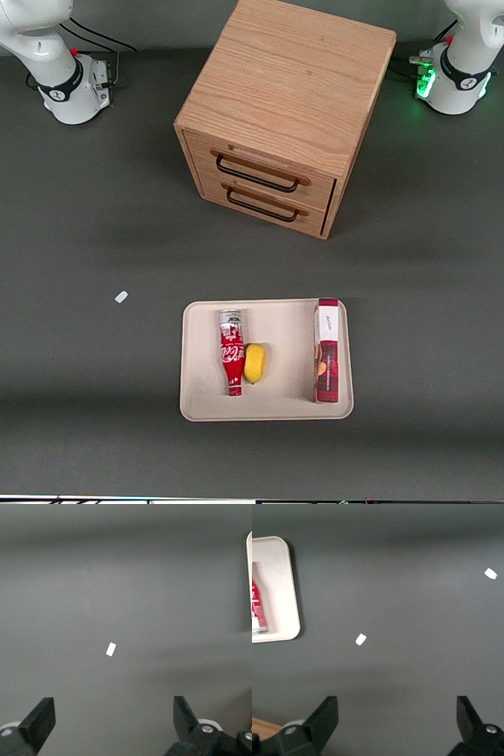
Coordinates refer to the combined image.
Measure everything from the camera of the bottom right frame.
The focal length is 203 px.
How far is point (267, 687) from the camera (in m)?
0.563
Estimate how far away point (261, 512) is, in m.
0.527
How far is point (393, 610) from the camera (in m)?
0.539
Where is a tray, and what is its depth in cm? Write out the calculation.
Position in the image: (283, 583)
Edge pixels: (259, 538), (269, 641)
Span in pixels = √((269 − 259)² + (641 − 538)²) = 103 px
Physical span ≈ 27.3 cm
Distance from the camera = focal length × physical span ÷ span in pixels = 203 × 27.3 ÷ 103 = 53.8 cm
